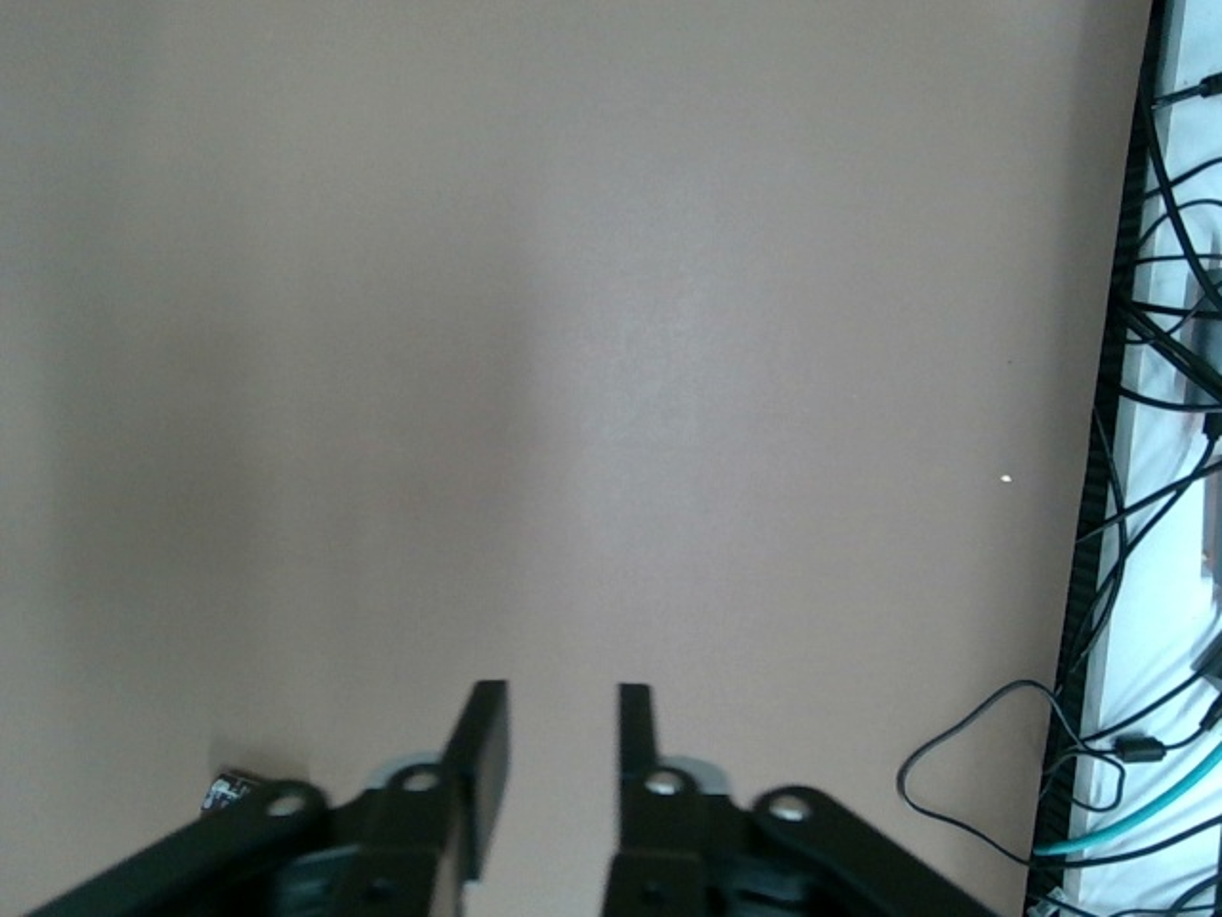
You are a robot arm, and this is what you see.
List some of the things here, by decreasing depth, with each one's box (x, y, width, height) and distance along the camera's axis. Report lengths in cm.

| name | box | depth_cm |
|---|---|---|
| teal cable | [1033, 745, 189, 111] | 54.4 |
| small black object | [1113, 736, 54, 28] | 53.9 |
| black cable | [1058, 409, 74, 275] | 52.9 |

